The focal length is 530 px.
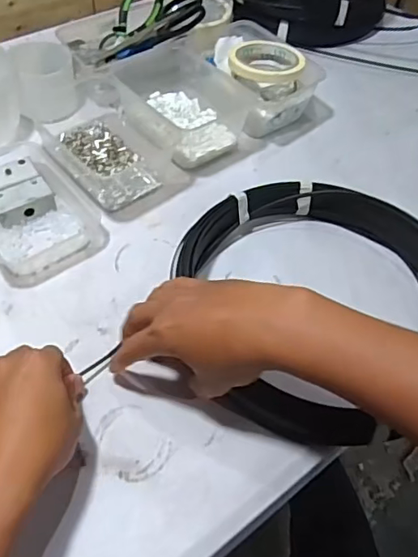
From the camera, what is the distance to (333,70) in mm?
791

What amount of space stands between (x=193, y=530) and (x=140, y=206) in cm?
34.1

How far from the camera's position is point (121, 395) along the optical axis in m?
0.468

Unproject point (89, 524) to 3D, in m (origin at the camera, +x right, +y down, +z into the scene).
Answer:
(-0.088, 0.180, 0.400)

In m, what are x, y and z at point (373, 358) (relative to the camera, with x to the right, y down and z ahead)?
(0.104, 0.050, 0.347)

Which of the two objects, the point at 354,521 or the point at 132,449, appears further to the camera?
the point at 354,521

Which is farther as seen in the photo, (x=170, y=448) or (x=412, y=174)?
(x=412, y=174)

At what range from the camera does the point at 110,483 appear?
1.381ft

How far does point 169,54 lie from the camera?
0.696 metres

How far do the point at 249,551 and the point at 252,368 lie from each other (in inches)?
30.98

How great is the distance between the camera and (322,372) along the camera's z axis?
355mm

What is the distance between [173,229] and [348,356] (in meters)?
0.292

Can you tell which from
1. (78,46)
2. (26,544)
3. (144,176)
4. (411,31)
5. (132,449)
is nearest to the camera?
(26,544)

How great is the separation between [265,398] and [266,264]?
6.94 inches

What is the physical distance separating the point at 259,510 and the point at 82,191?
0.379 m

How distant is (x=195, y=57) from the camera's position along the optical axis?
0.717m

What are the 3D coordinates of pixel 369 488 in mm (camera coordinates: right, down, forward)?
(337, 440, 1168)

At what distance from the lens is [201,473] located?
43.3 cm

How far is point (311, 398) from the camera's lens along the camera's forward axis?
0.418m

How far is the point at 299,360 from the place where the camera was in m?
0.359

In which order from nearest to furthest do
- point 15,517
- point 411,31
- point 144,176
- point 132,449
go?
point 15,517, point 132,449, point 144,176, point 411,31

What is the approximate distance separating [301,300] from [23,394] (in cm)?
20.3
